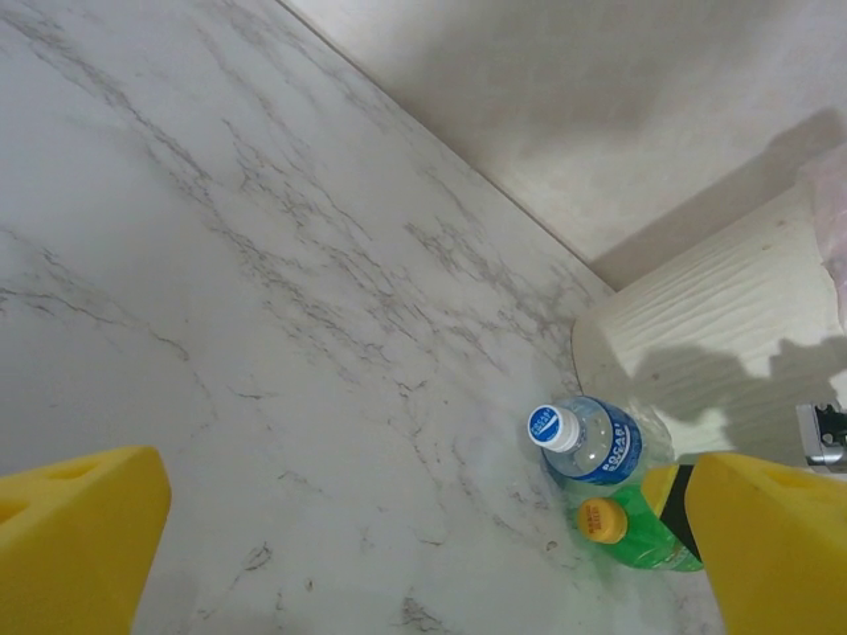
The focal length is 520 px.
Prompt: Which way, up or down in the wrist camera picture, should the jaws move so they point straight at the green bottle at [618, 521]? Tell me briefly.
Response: Down, in the camera frame.

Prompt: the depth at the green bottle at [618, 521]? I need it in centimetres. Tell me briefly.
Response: Looks like 35.9 cm.

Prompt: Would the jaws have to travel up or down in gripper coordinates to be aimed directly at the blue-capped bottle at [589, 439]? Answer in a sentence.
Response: The gripper should go down.

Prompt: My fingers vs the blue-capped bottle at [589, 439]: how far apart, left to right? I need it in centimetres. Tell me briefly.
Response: Something like 11.6 cm to the right.

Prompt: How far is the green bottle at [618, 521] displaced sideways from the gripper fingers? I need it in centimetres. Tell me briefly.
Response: About 13.3 cm to the right, I think.

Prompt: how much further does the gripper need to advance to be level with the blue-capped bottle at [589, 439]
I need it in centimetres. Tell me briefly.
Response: Estimated 21.3 cm.

